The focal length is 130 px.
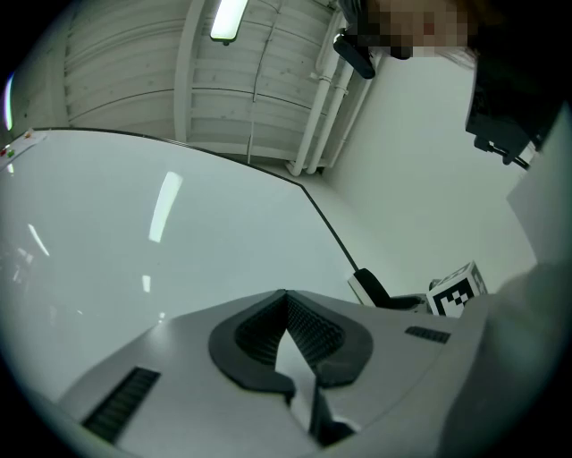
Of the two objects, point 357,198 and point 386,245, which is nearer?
point 386,245

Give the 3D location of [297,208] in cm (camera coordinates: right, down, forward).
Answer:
(3.2, -5.2, 38.4)

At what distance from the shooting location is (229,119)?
3.590ft

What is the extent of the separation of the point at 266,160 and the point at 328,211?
96.9 centimetres

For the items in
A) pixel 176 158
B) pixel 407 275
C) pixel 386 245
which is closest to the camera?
pixel 176 158

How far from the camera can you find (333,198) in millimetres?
1356

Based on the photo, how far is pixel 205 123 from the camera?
3.411ft

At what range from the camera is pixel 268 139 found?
1382mm

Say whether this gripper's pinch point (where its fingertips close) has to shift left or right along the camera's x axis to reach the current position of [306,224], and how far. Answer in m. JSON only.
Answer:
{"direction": "right", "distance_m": 0.045}

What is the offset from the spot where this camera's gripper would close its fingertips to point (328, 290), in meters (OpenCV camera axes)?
(0.072, 0.065, 0.123)

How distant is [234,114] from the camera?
1.073 m

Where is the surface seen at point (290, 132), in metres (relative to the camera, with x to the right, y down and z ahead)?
(0.059, -1.108, 1.403)

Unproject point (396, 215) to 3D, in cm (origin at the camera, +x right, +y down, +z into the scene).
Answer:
(88.9, -9.5, 91.0)

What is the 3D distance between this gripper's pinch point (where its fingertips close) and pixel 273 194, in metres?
0.302

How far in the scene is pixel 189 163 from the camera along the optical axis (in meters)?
0.270

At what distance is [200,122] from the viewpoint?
1.010 m

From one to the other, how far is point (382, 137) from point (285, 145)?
106.2 centimetres

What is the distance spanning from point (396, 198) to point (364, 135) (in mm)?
702

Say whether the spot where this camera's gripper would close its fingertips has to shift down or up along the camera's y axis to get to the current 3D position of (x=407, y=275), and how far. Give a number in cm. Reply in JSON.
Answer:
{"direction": "down", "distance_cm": 33.3}

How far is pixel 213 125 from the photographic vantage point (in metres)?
1.083

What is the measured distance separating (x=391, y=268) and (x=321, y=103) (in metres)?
1.481

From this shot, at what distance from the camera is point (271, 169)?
4.672ft

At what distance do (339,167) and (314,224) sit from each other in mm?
1341

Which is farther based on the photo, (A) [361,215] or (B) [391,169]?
(A) [361,215]

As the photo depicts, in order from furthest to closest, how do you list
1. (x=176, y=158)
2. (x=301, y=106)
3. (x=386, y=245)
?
1. (x=301, y=106)
2. (x=386, y=245)
3. (x=176, y=158)

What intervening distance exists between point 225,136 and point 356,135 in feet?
4.478
